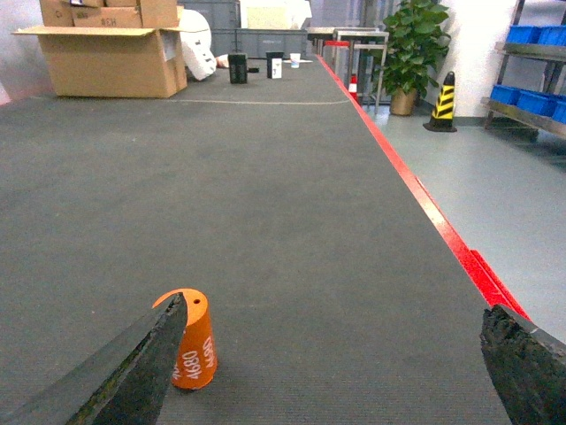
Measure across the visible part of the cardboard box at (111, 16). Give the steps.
Physical span ≈ 26.0 cm
Edges: (72, 16), (140, 17)
Span in pixels = √((140 - 72)² + (17 - 16)²) = 68 px
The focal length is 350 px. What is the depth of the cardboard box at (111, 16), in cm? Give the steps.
Distance from the camera = focal length × physical span / span in pixels = 350 × 26.0 / 68 = 133.8 cm
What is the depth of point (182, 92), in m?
1.539
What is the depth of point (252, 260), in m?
0.472
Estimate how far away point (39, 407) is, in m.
0.063
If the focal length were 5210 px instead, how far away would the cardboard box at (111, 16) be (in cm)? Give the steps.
Distance from the camera = focal length × physical span / span in pixels = 5210 × 26.0 / 68 = 1992.1 cm
